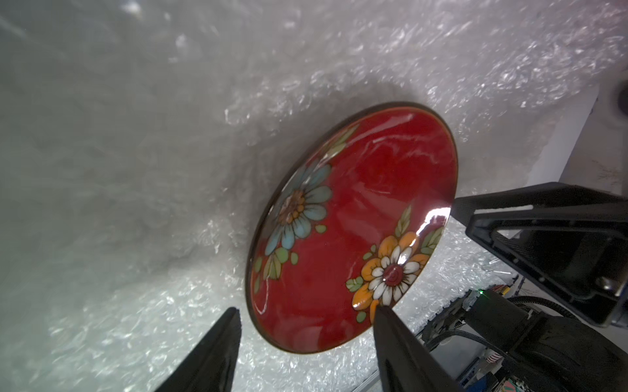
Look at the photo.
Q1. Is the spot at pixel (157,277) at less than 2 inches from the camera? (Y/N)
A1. N

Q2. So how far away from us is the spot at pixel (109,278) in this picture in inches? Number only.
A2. 3.5

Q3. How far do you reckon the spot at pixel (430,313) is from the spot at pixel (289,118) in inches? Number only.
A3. 12.9

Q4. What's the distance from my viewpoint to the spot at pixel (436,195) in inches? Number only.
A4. 6.3

